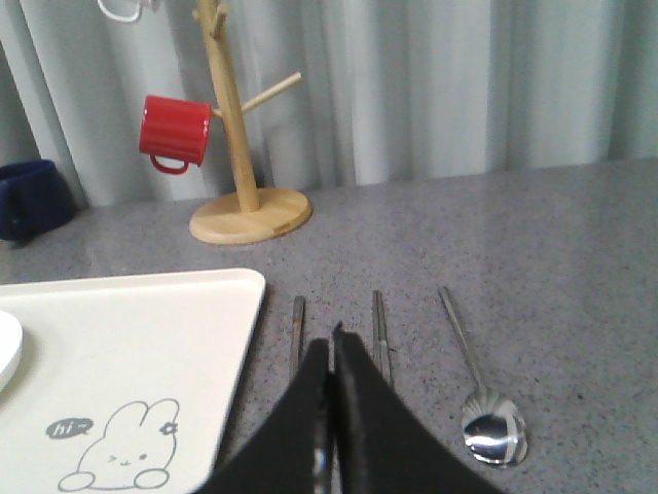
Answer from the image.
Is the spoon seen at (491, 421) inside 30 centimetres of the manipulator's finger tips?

Yes

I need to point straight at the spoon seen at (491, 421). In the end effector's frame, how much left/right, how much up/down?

Right: 9.7 centimetres; down: 14.4 centimetres

